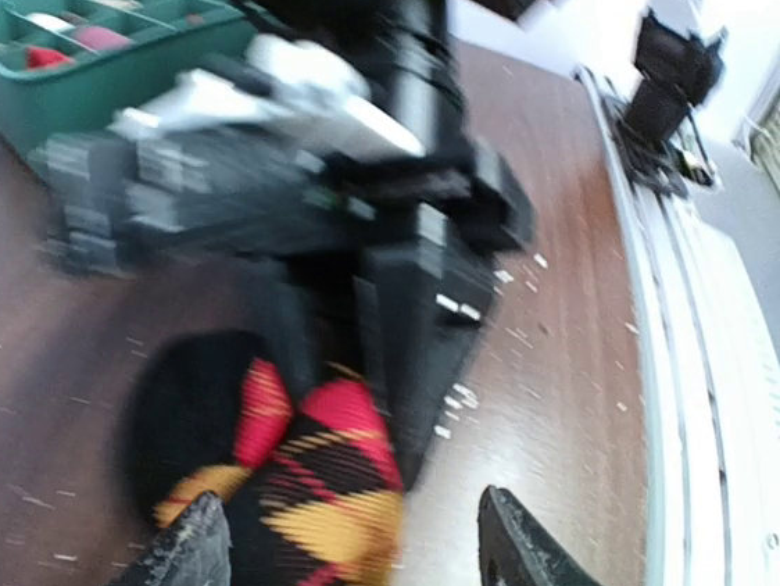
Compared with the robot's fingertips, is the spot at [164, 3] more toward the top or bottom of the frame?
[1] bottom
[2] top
2
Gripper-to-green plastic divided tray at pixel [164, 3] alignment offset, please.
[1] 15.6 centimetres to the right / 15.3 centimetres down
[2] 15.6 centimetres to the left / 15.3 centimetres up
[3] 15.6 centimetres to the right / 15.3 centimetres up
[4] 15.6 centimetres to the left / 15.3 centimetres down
2
